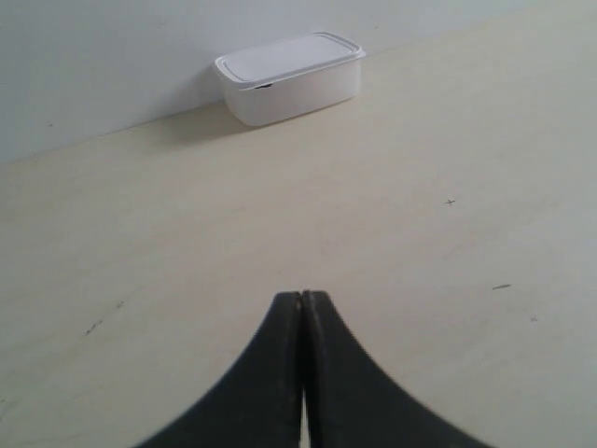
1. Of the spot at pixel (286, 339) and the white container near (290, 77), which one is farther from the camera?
The white container near (290, 77) is deeper.
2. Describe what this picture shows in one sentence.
A dark gripper points out over a pale, scuffed tabletop, with a white lidded container near the far edge.
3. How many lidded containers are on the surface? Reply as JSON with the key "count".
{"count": 1}
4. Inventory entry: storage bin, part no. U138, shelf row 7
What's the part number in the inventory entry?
The part number is U138.
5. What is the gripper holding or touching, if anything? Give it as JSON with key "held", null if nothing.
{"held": null}
